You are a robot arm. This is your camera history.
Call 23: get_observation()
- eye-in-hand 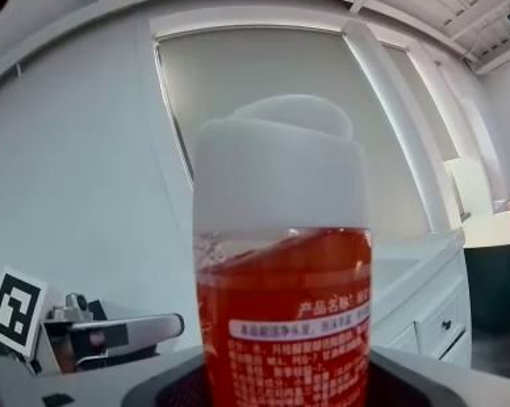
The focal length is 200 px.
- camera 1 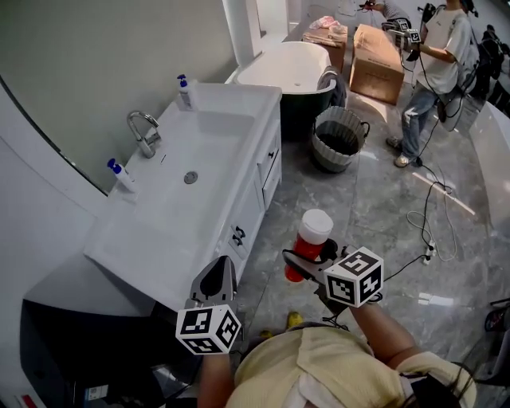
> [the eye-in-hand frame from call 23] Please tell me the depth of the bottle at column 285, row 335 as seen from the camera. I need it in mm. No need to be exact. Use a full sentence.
Measured from the camera, the bottle at column 285, row 335 is 48 millimeters away.
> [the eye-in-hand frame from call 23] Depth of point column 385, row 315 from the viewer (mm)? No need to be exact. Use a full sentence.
Looking through the camera, point column 385, row 315 is about 338 millimeters away.
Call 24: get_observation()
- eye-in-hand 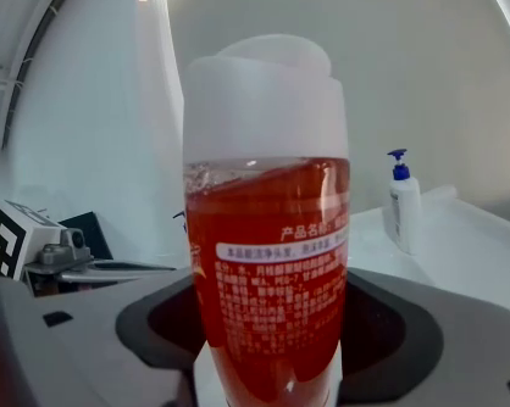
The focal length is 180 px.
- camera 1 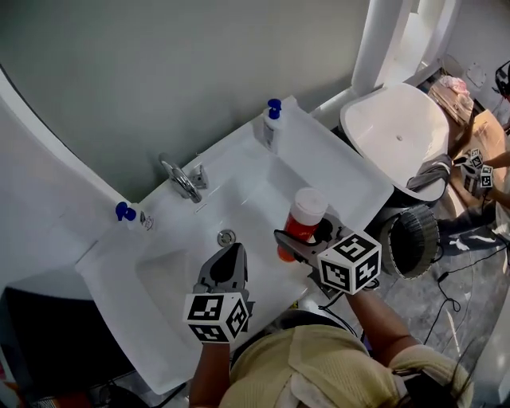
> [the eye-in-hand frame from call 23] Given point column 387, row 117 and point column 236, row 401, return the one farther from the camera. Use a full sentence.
Between point column 236, row 401 and point column 387, row 117, the one that lies farther from the camera is point column 387, row 117.
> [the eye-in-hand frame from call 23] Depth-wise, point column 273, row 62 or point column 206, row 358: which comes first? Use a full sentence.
From the camera's viewpoint, the closer of point column 273, row 62 and point column 206, row 358 is point column 206, row 358.
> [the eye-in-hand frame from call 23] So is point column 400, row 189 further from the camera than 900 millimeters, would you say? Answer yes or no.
yes
